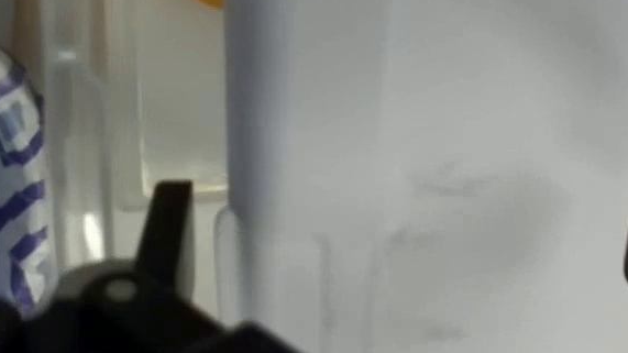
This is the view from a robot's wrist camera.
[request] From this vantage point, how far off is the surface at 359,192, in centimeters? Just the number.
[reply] 14.9
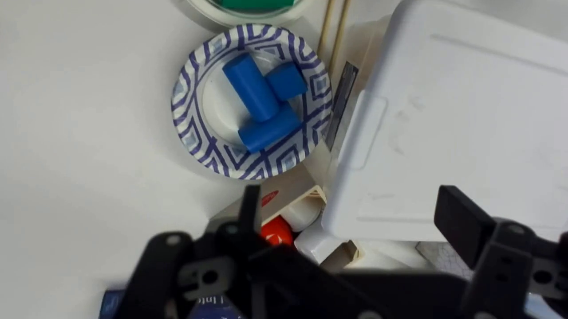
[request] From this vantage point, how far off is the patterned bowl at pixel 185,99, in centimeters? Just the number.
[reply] 28.0
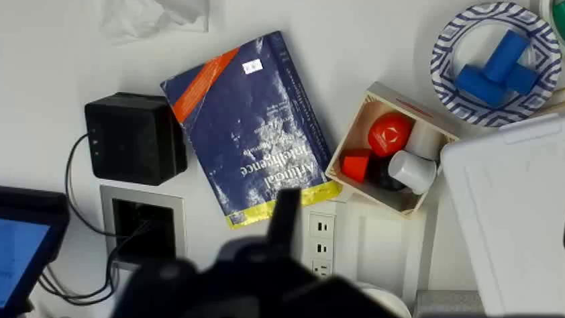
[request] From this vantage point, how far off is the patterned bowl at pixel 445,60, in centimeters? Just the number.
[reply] 58.8
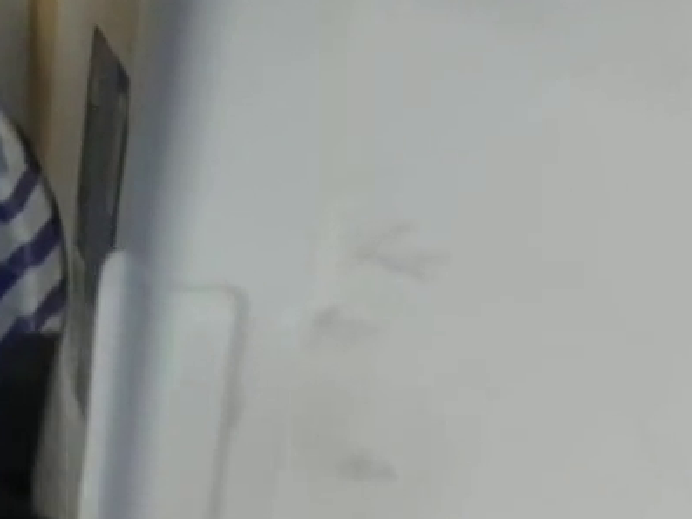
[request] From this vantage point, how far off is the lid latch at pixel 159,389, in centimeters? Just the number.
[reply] 18.7
